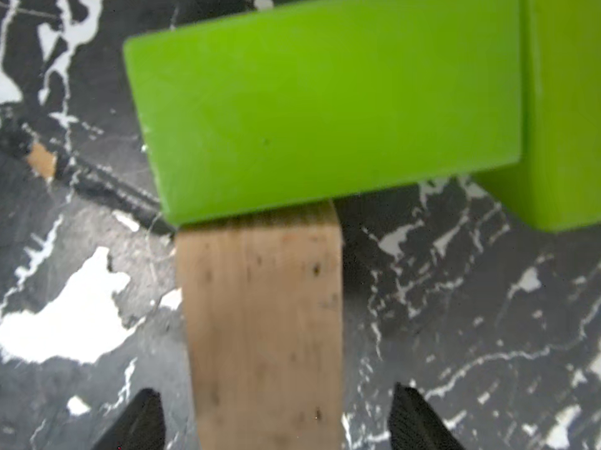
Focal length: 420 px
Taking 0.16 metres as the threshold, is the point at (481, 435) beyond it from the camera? no
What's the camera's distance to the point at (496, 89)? 0.064 metres
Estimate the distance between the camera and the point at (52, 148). 0.094 metres
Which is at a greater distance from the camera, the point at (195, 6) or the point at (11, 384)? the point at (11, 384)
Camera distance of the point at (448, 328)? 0.116 metres
